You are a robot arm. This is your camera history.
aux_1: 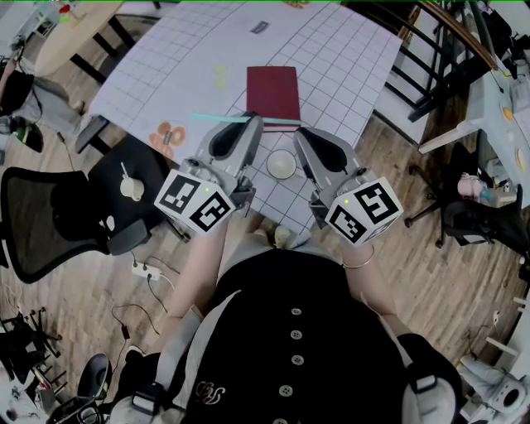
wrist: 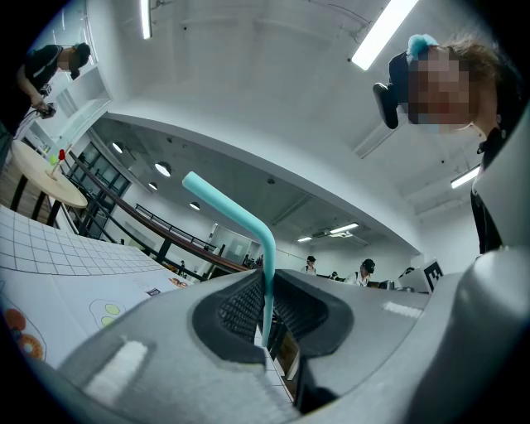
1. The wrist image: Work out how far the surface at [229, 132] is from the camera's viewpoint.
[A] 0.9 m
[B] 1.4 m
B
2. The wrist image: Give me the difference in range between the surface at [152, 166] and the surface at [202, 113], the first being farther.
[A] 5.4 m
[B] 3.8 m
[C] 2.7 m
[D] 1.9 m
C
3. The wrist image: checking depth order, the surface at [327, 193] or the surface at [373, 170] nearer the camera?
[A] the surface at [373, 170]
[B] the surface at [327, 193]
B
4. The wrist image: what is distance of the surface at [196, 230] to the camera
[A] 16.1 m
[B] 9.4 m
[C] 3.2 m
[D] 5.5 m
D
